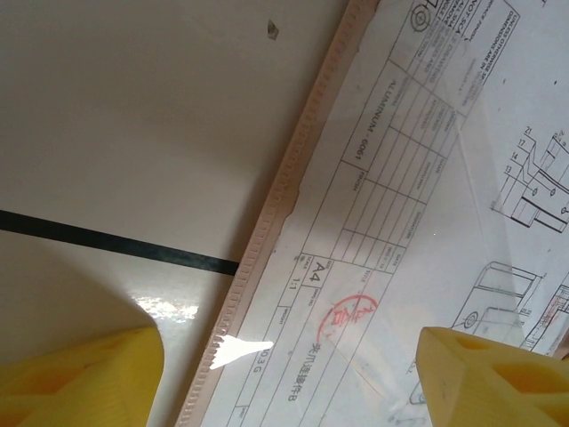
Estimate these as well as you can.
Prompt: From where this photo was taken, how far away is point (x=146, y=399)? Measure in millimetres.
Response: 86

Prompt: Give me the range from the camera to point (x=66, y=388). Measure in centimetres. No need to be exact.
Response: 6

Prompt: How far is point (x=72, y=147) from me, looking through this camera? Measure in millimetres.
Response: 65

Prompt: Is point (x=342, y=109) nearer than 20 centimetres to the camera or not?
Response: Yep

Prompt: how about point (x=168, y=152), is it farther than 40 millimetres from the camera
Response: Yep

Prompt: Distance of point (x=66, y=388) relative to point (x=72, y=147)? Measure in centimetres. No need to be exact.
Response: 4

